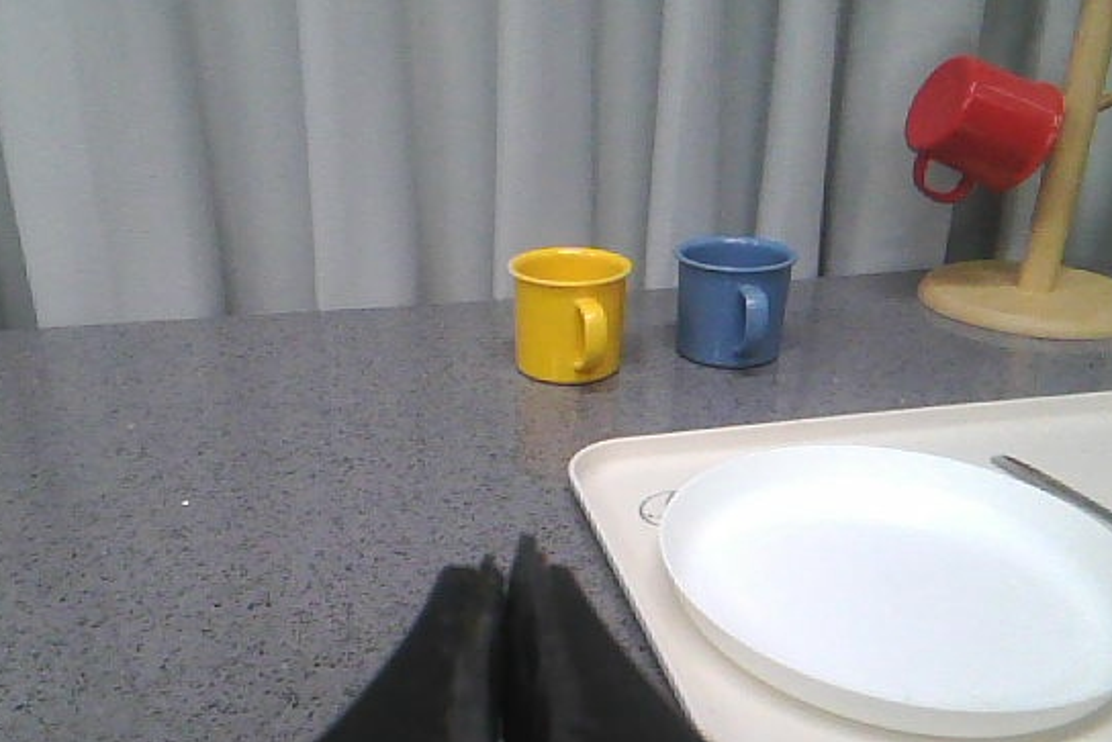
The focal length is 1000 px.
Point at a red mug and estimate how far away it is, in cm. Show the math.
Pixel: (984, 119)
Edge pixels: (911, 112), (1043, 160)
Size in pixels = √((1043 − 911)² + (160 − 112)²) = 140 px
True size ≈ 9.4 cm
Distance from the camera = focal length × true size / size in pixels = 1000 × 9.4 / 140 = 67.1 cm
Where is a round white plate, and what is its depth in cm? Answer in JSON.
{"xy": [906, 589], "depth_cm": 41.8}
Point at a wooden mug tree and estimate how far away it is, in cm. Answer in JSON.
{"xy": [1033, 297], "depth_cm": 73.5}
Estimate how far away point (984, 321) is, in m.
0.71
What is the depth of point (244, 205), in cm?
75.0
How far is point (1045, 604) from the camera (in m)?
0.40
